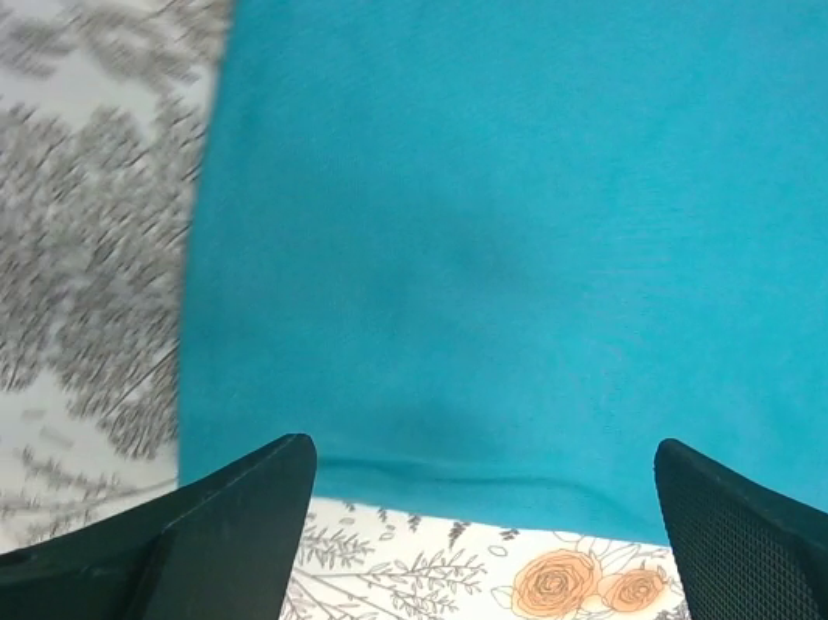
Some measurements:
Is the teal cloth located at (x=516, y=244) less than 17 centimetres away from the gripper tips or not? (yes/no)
Yes.
